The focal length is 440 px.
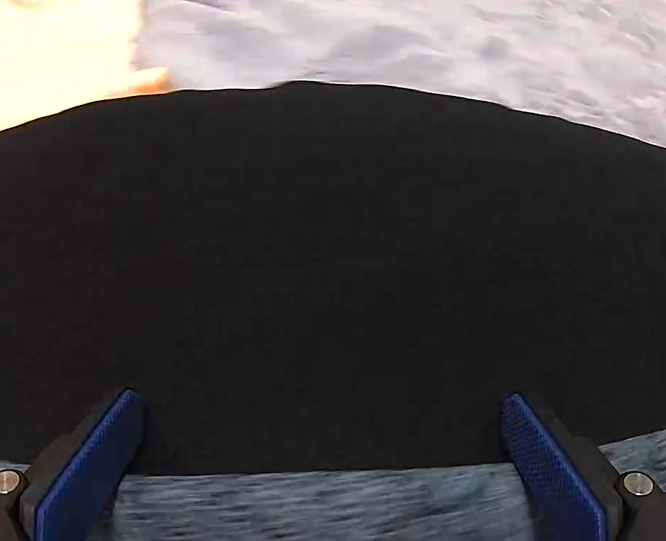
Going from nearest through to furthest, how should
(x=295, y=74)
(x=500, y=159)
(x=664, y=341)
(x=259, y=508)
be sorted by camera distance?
1. (x=259, y=508)
2. (x=664, y=341)
3. (x=500, y=159)
4. (x=295, y=74)

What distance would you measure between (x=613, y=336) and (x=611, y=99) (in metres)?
0.166

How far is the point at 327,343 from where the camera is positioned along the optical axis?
116mm

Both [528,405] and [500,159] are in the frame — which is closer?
[528,405]

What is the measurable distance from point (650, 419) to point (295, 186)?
0.460ft

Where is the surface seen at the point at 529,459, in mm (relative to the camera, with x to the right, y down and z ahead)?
(47, 45, 90)

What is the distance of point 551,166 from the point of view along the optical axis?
0.492 feet

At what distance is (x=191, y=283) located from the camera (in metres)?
0.123

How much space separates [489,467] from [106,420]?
95mm

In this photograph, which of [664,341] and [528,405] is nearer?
[528,405]

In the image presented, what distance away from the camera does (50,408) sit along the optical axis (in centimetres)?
10.0

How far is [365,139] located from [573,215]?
81mm

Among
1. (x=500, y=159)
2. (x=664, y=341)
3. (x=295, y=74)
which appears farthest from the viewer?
(x=295, y=74)

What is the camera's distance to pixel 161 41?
0.241m

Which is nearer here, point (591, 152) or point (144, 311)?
point (144, 311)

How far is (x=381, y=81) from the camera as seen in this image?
0.208 meters

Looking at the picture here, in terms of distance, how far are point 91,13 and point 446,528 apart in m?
0.397

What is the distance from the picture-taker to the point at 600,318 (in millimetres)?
121

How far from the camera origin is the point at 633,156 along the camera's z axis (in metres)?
0.156

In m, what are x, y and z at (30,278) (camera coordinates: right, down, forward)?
(-0.101, 0.003, 0.121)

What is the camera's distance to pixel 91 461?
2.94 inches

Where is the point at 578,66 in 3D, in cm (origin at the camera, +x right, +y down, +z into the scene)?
(15.6, -12.7, 22.1)

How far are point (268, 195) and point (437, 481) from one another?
0.326ft
